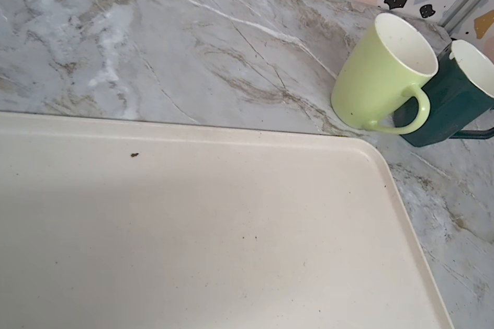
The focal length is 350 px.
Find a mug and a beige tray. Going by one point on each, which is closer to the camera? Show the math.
Mug: at (385, 73), depth ≈ 34.9 cm
Beige tray: at (225, 251), depth ≈ 26.9 cm
Comparison: 26.9 < 34.9
Closer to the camera: beige tray
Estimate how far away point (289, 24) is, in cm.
46.5
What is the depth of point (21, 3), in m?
0.294
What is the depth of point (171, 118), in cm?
30.8
